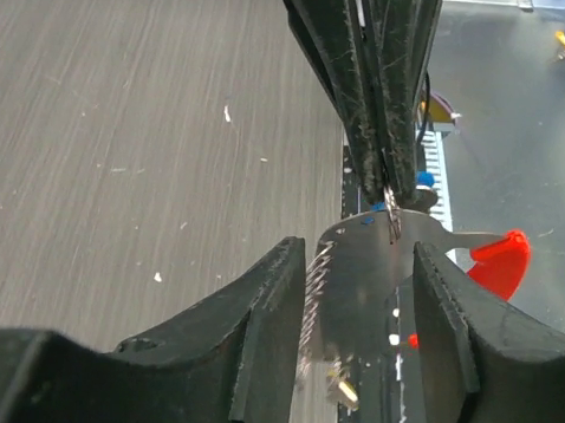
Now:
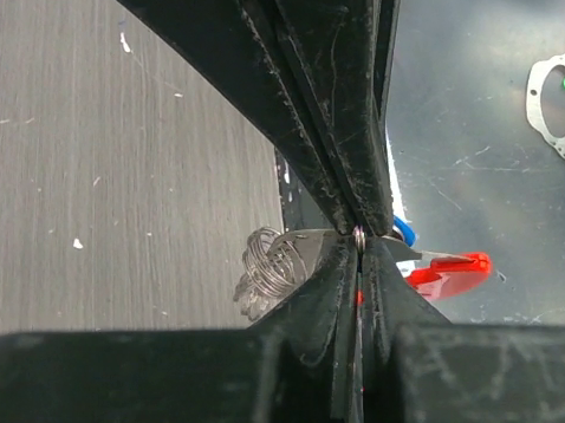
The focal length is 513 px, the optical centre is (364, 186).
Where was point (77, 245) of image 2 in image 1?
[157, 278]
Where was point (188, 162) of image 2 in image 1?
[263, 217]
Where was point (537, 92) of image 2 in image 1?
out of view
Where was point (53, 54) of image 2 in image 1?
[169, 120]
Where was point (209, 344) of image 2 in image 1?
on the gripper
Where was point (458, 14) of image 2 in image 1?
[530, 106]
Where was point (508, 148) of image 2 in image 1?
out of view
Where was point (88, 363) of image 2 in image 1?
on the gripper
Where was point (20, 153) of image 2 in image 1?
[128, 196]
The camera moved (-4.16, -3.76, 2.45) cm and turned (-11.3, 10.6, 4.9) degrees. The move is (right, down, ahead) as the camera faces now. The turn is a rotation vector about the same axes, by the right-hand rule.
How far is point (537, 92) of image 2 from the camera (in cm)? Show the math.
Match in image 1: out of view, so can't triangulate
Depth ≈ 65.6 cm
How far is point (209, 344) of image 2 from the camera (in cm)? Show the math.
Match in image 1: it moves with the camera, so can't triangulate
Depth ≈ 3.4 cm
